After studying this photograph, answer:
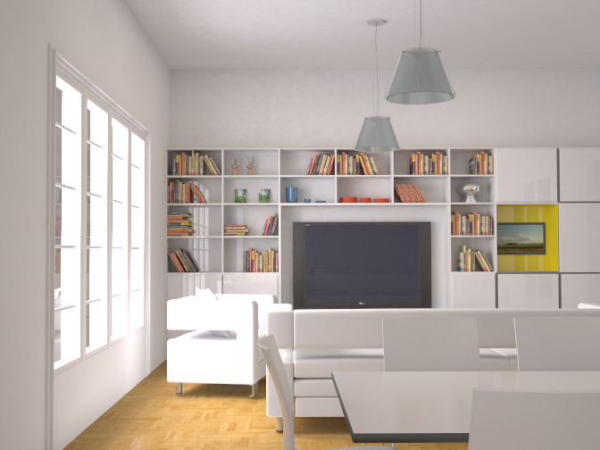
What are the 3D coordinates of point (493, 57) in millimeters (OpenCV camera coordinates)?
(2239, -1939, 9199)

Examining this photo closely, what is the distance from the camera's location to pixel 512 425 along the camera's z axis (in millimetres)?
1939

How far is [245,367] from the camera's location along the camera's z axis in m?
6.75

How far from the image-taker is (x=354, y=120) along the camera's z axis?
31.9 ft

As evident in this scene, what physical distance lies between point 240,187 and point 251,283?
120 cm

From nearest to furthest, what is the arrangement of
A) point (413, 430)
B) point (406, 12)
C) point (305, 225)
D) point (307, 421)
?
point (413, 430) < point (307, 421) < point (406, 12) < point (305, 225)

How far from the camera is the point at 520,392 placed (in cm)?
191

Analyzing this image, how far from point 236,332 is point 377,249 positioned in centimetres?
270

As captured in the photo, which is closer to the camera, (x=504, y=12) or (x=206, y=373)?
(x=206, y=373)

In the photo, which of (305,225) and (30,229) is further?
(305,225)

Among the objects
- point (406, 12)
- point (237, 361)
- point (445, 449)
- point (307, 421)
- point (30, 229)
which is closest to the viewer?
point (30, 229)

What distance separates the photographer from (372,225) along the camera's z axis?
31.2ft

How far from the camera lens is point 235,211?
9.58 metres

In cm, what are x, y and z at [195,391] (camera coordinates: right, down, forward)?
(-95, 150, 714)

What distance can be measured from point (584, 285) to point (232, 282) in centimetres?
412

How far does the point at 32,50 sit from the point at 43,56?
195 mm

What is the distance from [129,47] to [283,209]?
3080 millimetres

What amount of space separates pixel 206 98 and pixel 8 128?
5.73 m

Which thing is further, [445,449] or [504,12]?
[504,12]

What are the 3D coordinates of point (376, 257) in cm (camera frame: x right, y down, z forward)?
(92, 39, 951)

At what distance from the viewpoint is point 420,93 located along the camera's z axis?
534 cm

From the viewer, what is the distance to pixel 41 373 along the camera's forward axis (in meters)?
4.63

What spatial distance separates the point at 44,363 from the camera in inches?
184
